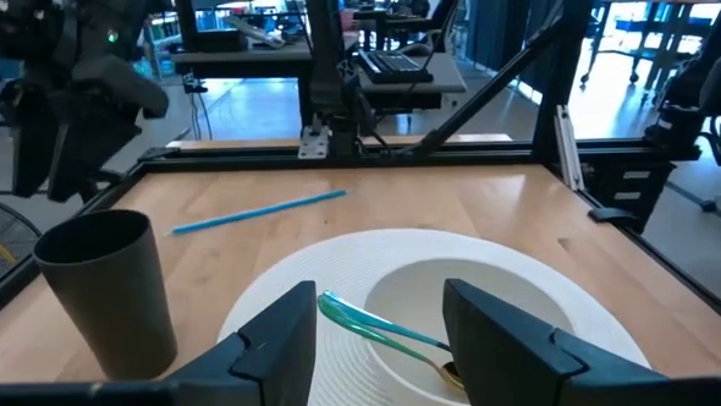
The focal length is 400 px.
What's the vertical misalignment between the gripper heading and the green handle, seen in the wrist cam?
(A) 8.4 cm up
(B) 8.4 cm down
B
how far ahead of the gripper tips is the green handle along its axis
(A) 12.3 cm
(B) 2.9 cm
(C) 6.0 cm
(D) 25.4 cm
A
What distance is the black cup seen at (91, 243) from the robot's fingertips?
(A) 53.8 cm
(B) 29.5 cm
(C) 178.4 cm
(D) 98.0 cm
B
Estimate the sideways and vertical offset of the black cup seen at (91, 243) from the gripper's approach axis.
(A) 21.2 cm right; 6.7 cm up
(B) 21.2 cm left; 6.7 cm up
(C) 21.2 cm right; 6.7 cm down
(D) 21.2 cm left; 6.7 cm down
D
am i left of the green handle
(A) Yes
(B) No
B
